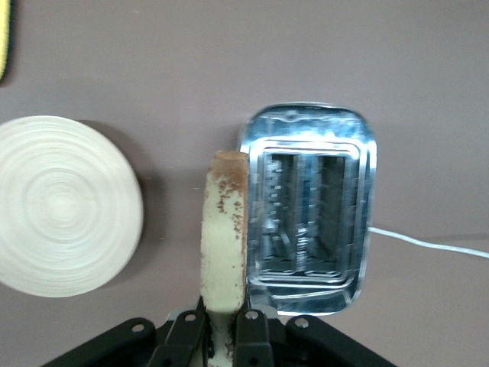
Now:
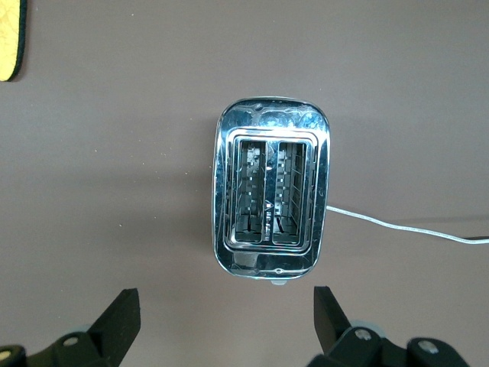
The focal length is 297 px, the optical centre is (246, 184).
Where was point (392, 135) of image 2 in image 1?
[426, 144]
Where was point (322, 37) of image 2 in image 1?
[348, 36]
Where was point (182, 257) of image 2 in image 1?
[193, 282]
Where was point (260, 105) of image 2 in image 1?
[294, 112]
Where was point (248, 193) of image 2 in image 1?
[271, 212]
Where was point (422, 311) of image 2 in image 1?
[460, 339]
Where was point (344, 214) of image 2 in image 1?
[374, 232]
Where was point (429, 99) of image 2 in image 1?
[467, 103]
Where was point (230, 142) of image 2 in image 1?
[258, 156]
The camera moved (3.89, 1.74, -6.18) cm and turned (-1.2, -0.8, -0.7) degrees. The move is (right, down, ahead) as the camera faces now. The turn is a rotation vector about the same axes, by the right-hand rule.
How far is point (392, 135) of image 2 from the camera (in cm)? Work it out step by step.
Same point in image 1: (426, 144)
Lens distortion: small
With the camera's turn undone = (426, 144) rotated by (1.2, 0.8, 0.7) degrees = (433, 140)
Parallax in x = 433 - 392 = 41 px
Pixels from centre = 433 - 246 = 187 px
Depth = (focal length × move right - pixels from centre × move ahead) / parallax = (297 × 3.89 - 187 × (-6.18)) / 41 = (1155.33 - (-1155.66)) / 41 = 2310.99 / 41 = 56.4 cm
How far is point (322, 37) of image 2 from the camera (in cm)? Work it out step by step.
Same point in image 1: (348, 36)
Lens distortion: small
With the camera's turn undone = (348, 36) rotated by (1.2, 0.8, 0.7) degrees = (356, 29)
Parallax in x = 356 - 322 = 34 px
Pixels from centre = 356 - 246 = 110 px
Depth = (focal length × move right - pixels from centre × move ahead) / parallax = (297 × 3.89 - 110 × (-6.18)) / 34 = (1155.33 - (-679.8)) / 34 = 1835.13 / 34 = 54.0 cm
